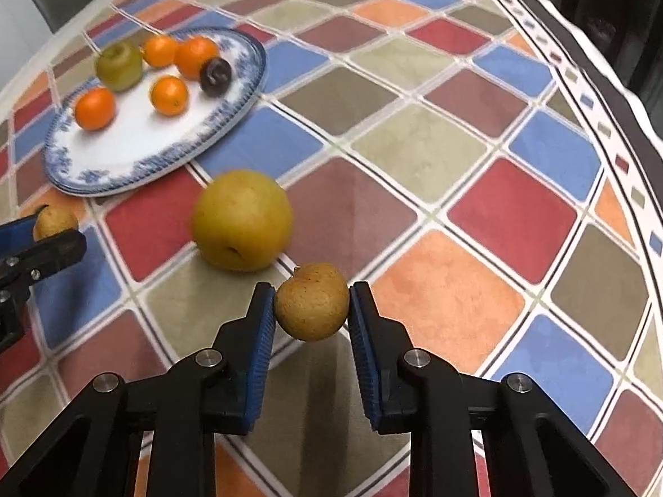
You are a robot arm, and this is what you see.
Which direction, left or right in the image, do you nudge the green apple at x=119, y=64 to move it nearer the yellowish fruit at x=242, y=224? Right
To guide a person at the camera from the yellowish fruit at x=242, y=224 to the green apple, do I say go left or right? Left
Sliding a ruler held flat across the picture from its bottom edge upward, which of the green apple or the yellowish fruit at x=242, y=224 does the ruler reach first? The yellowish fruit
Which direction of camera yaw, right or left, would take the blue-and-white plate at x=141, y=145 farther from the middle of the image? Right
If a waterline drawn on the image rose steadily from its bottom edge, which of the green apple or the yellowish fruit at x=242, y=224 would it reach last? The green apple
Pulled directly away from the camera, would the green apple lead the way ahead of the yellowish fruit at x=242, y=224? Yes
